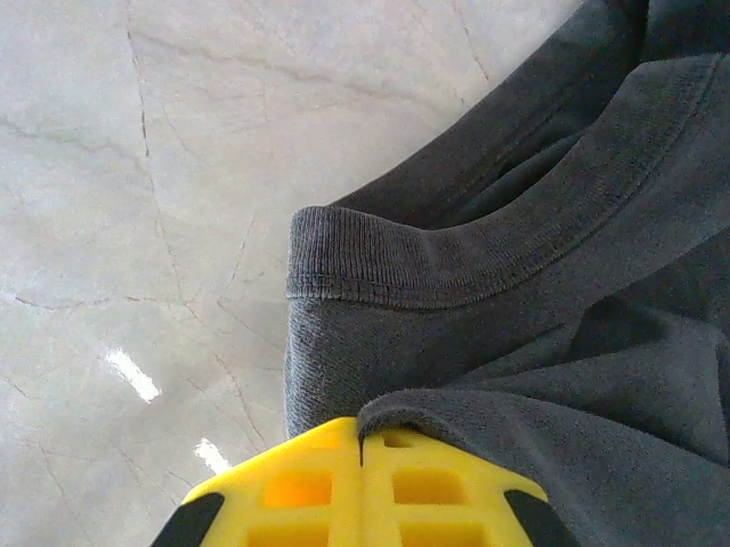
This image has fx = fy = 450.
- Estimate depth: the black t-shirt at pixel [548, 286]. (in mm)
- Close to 148 mm.
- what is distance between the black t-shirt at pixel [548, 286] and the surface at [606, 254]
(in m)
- roughly 0.026 m
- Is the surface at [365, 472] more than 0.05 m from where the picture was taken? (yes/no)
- yes
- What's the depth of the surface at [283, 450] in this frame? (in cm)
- Looks like 7.6 cm.
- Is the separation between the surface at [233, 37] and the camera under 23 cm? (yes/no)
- yes
